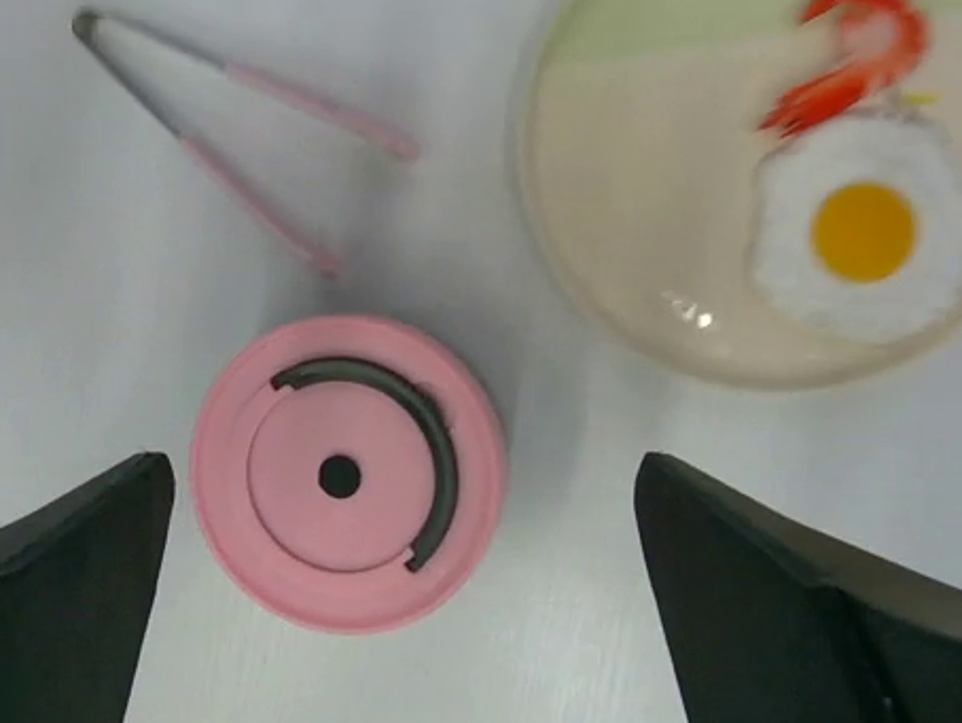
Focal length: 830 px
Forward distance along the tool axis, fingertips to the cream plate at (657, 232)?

7.4in

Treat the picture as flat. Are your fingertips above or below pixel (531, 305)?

Below

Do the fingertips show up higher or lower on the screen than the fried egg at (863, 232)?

Lower

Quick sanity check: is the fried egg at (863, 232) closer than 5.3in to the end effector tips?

No

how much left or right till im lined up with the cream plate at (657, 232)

Right 4.2in

